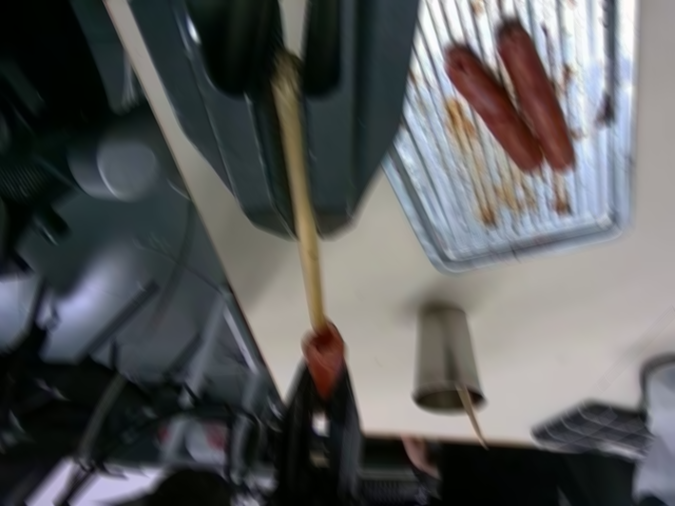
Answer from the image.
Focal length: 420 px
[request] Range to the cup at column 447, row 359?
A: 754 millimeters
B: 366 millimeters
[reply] B
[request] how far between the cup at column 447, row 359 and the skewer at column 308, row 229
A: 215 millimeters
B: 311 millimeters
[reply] B
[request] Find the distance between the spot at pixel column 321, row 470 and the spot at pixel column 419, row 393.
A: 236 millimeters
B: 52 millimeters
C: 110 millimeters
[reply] A
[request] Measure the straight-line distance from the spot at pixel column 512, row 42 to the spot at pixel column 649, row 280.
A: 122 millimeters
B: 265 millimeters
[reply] B
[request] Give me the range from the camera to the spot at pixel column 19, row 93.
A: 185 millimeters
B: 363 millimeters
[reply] B
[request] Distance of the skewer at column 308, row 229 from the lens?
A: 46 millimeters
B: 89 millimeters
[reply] B
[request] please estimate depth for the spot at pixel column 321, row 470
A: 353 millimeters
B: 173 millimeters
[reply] B
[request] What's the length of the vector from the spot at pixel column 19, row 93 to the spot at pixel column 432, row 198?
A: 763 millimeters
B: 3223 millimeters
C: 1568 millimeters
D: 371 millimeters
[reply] D
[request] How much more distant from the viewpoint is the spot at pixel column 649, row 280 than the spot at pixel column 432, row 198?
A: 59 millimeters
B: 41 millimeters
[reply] A
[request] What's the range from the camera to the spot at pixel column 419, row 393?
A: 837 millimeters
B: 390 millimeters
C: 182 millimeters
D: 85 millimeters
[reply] B
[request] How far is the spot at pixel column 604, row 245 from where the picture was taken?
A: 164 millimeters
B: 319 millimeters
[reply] B
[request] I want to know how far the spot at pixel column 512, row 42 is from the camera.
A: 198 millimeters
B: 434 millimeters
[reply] A
